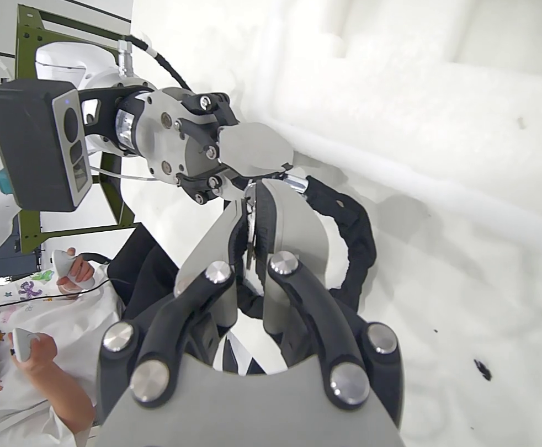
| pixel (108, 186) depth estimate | 1127 millimeters. |
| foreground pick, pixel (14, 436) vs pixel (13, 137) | Pixel (13, 137). |
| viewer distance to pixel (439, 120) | 145 millimeters. |
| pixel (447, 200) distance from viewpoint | 146 millimeters. |
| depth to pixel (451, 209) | 145 millimeters. |
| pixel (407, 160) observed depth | 158 millimeters. |
